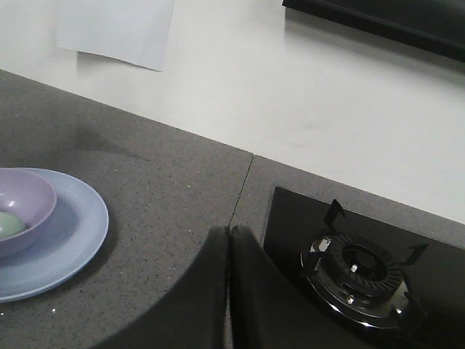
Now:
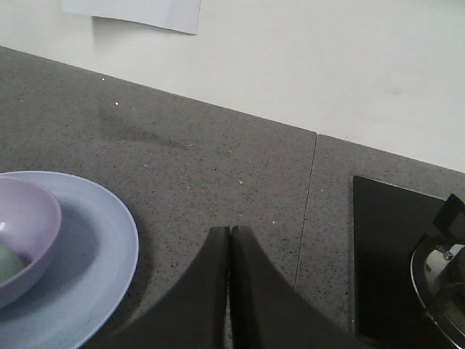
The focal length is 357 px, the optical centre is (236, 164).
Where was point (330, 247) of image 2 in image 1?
hidden
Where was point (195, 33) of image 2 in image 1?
[161, 71]
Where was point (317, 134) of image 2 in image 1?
[254, 155]
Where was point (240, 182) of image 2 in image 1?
[188, 186]
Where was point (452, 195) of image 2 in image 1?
[334, 200]
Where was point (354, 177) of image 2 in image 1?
[276, 187]
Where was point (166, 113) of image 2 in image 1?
[134, 132]
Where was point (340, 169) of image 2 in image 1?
[266, 181]
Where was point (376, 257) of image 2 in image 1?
[279, 240]
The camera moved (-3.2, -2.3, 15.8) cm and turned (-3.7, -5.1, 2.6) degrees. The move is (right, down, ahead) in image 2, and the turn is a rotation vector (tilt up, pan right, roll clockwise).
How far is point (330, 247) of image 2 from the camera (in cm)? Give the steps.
Match in image 1: hidden, so can't triangulate
Estimated depth ≈ 40.3 cm
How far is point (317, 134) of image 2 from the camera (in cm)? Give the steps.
Match in image 1: (254, 155)
Lens distortion: small
With the camera's turn undone = (254, 155) rotated by (3.7, 5.1, -2.6) degrees = (285, 130)
Shift in x = 285 - 317 = -32 px
Pixels from centre = 285 - 236 = 49 px
Depth = (focal length × move right - pixels from centre × move ahead) / shift = (357 × (-3.2) - 49 × 15.8) / (-32) = (-1142.4 - 774.2) / (-32) = -1916.6 / (-32) = 59.9 cm
